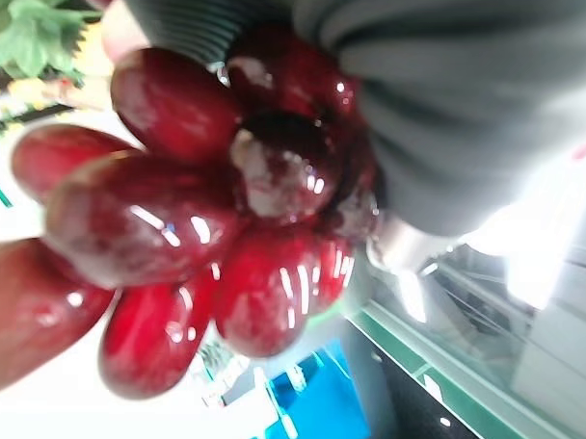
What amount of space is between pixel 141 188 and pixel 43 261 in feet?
0.094

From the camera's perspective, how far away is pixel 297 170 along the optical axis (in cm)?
6.6

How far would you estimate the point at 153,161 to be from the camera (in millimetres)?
68

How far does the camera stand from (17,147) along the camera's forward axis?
8.0cm

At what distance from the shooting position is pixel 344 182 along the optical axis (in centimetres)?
7.7

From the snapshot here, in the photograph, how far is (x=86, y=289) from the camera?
6.9 cm

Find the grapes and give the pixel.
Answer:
[206,229]

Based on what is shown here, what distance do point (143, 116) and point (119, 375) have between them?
0.062m

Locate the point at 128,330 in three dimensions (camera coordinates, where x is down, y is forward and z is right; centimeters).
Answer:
(2.7, 7.3, -4.0)

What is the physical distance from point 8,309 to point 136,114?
4.8 centimetres

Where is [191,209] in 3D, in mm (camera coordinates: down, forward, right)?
(-2, 65, -22)

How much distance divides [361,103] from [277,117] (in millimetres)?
19

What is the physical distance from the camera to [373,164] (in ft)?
0.247

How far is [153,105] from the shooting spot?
0.223ft

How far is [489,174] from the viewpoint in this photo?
58 millimetres
